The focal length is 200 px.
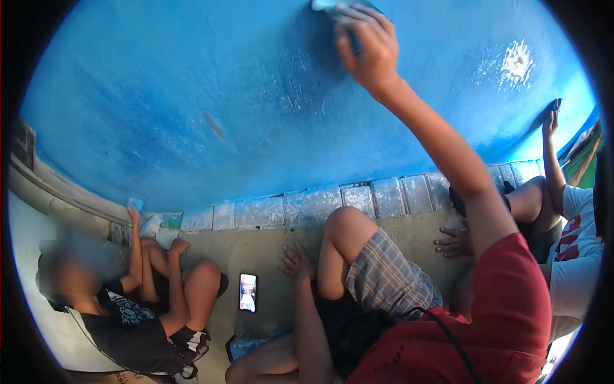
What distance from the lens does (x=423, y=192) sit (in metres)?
0.621

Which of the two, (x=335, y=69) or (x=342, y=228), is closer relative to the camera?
(x=335, y=69)

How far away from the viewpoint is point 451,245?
0.524 meters

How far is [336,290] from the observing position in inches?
19.00

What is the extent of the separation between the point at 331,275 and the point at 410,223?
0.319 m

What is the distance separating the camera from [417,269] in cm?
47.8

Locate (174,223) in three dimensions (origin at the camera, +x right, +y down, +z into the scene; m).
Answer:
(-0.725, 0.154, 0.868)

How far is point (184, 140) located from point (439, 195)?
821 millimetres

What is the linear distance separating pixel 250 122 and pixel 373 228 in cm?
39.7

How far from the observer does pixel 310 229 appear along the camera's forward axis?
2.186 ft

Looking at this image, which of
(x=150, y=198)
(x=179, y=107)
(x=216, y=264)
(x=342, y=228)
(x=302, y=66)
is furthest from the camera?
(x=150, y=198)

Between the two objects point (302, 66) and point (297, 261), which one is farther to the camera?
point (297, 261)

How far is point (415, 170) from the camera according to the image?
63.4cm

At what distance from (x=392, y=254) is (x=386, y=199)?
0.774ft

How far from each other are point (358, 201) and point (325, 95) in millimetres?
417

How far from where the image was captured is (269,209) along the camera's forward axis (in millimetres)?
729

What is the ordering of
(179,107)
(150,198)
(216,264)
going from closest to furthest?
(179,107) < (216,264) < (150,198)

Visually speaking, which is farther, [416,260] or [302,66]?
[416,260]

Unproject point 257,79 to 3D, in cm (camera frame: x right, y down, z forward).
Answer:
(-8.7, -19.5, 28.1)

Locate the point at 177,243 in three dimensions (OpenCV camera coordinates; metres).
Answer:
(-0.535, 0.194, 0.646)

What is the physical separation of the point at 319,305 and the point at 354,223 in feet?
0.839

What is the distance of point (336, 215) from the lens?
0.538 meters

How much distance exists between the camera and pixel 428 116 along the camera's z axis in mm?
229
